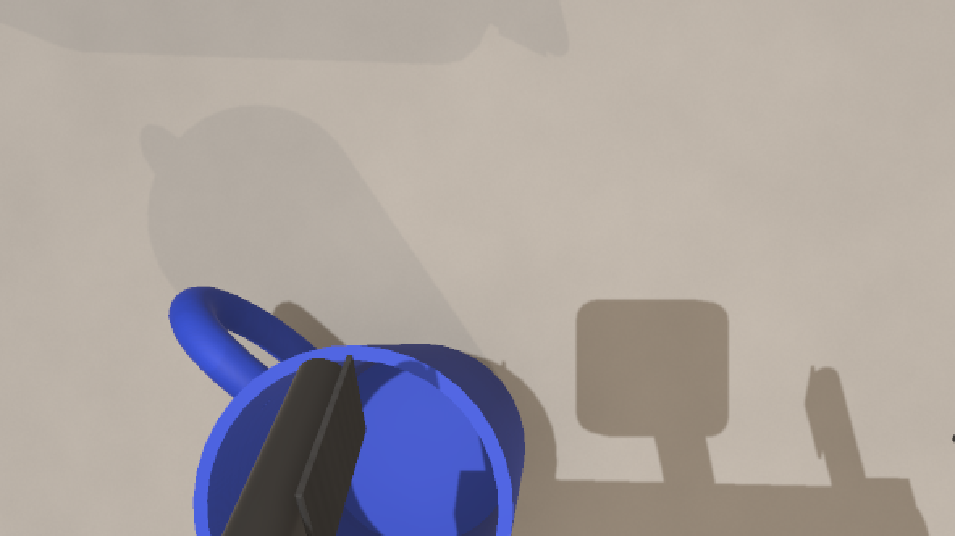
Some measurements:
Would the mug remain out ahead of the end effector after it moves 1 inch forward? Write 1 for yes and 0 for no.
1
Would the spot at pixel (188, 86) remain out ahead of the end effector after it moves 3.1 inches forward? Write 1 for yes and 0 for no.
1
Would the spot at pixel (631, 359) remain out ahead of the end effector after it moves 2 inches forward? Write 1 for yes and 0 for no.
1
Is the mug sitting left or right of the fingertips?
From what I can see, left.
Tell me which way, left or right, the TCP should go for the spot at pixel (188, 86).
It's left for the spot at pixel (188, 86).
